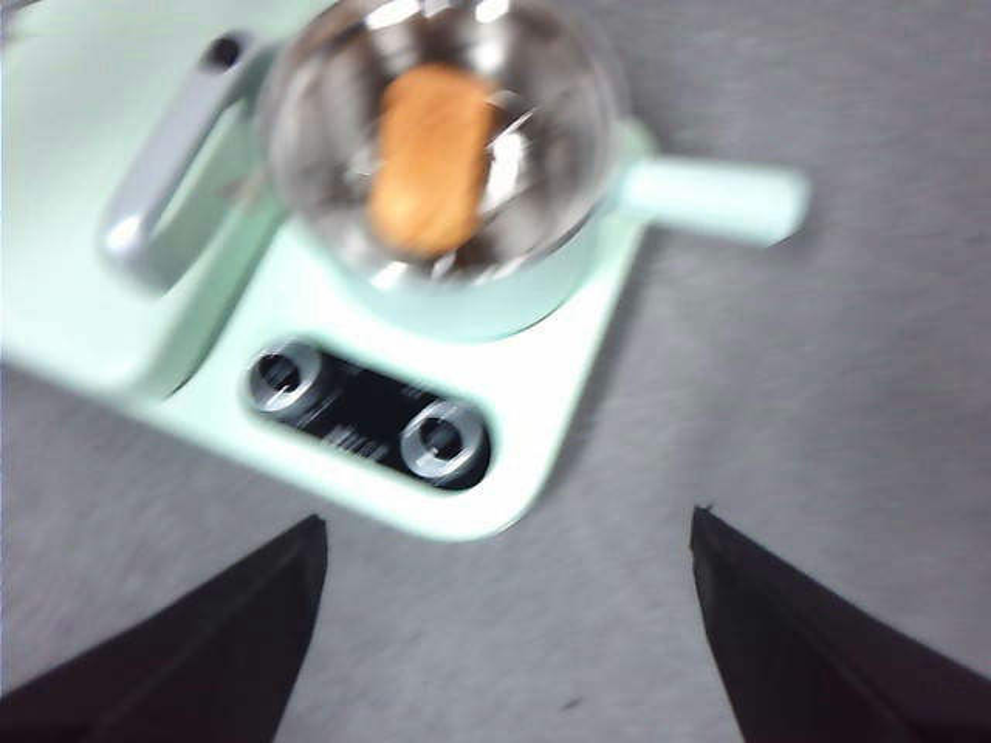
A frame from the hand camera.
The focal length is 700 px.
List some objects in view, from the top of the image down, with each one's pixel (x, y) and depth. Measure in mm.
1. orange bread roll: [435, 126]; 303 mm
2. mint green toy stove: [264, 355]; 342 mm

